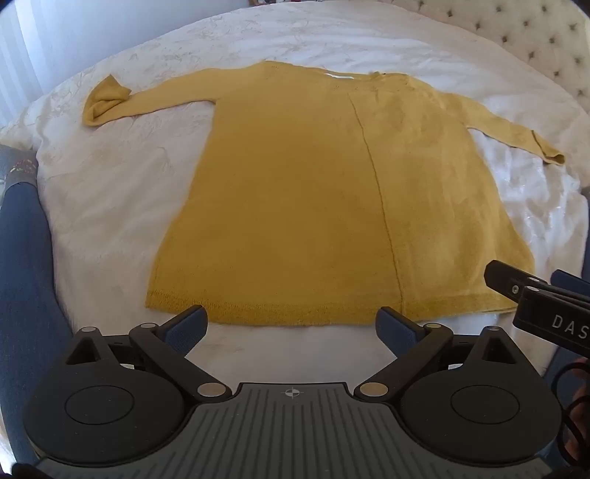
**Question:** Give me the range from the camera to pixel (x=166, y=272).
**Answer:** I'd estimate 22.7 centimeters.

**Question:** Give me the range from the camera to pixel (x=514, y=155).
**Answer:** I'd estimate 35.7 centimeters.

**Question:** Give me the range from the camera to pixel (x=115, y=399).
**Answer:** I'd estimate 4.9 centimeters.

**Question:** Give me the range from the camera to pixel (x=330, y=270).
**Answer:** I'd estimate 23.3 centimeters.

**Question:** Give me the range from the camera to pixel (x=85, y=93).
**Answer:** I'd estimate 41.6 centimeters.

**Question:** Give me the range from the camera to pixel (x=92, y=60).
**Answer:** I'd estimate 83.6 centimeters.

